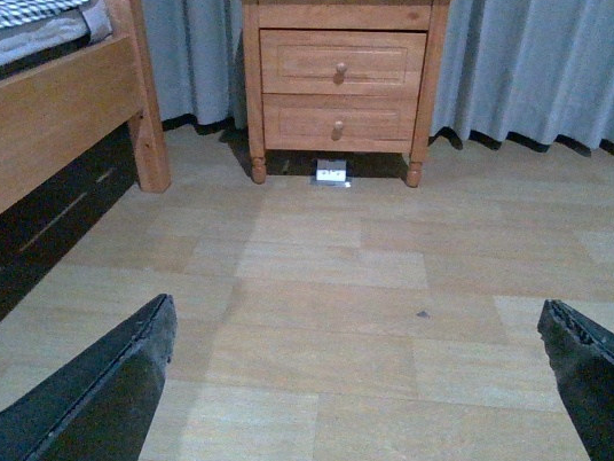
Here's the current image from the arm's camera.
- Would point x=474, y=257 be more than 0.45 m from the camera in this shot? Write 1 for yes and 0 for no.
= 1
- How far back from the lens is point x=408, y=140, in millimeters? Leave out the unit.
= 1150
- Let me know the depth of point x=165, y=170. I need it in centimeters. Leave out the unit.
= 120.5
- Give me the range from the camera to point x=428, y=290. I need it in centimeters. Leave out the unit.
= 88.5
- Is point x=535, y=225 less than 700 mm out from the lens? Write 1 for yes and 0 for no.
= 0
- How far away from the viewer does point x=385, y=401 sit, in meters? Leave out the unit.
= 0.674
